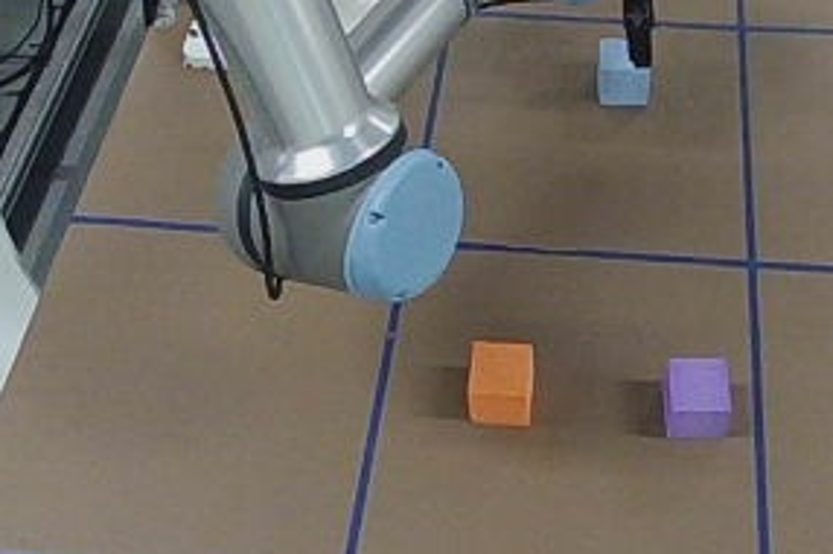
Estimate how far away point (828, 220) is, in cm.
127.1
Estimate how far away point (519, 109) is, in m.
1.377
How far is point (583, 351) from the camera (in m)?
1.165
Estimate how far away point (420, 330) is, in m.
1.180
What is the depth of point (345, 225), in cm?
77.7
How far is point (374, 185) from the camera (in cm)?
77.1
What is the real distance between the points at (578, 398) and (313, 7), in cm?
54.5
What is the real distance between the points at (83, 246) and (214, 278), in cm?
16.2
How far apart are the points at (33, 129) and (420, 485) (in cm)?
167.1
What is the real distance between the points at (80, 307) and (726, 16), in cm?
90.6
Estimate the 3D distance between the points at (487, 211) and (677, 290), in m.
0.243
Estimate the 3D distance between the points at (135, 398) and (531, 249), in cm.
45.9
